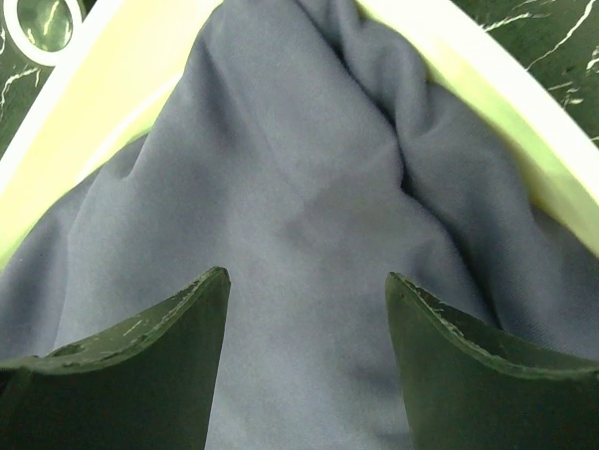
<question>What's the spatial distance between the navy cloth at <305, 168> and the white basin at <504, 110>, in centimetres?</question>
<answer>8.0 centimetres.</answer>
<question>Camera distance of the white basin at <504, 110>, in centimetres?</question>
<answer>12.3 centimetres.</answer>
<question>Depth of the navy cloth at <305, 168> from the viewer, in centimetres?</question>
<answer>17.1 centimetres.</answer>
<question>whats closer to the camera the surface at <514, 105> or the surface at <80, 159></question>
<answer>The surface at <514, 105>.</answer>
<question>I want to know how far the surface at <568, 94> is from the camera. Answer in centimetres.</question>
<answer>17.3 centimetres.</answer>
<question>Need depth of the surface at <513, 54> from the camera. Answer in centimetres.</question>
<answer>17.9 centimetres.</answer>
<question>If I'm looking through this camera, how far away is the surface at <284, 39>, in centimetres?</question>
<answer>15.5 centimetres.</answer>
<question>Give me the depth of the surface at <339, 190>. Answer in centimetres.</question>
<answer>16.4 centimetres.</answer>
